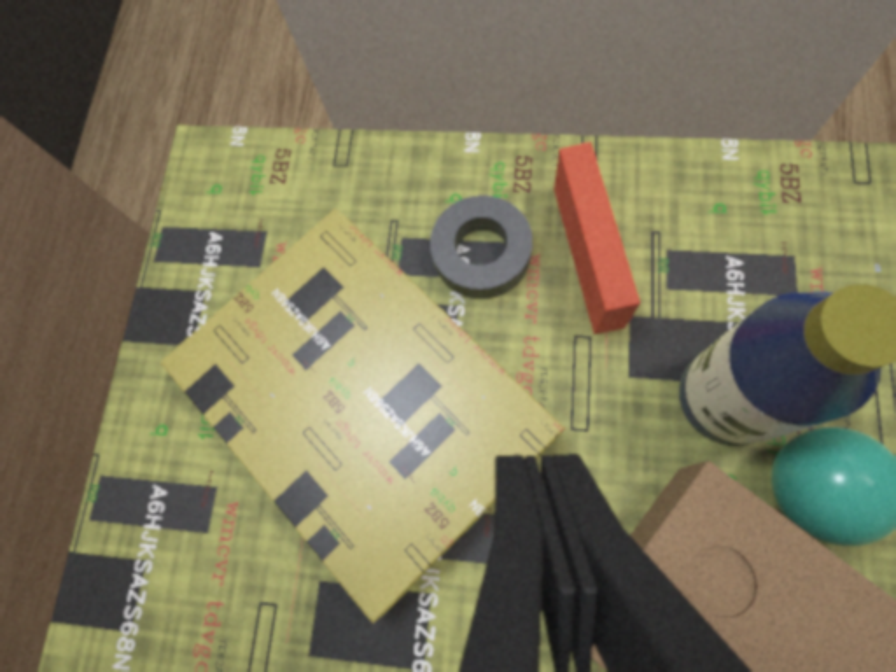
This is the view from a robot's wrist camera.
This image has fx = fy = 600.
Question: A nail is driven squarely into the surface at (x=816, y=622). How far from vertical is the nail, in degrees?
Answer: About 0 deg.

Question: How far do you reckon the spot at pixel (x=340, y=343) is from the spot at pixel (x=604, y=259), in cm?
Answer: About 15 centimetres.

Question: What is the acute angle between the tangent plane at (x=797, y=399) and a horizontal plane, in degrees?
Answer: About 61 deg.

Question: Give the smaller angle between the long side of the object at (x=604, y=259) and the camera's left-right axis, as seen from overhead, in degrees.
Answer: About 79 deg.

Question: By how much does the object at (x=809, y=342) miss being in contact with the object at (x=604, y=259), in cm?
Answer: About 4 centimetres.

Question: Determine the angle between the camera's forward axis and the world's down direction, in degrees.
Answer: About 17 deg.

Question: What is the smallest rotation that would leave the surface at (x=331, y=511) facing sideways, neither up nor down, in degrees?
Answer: About 90 deg.

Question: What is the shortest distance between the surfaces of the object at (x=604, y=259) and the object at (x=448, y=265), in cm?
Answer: About 2 centimetres.

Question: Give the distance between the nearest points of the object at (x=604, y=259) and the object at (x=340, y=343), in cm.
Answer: About 6 centimetres.

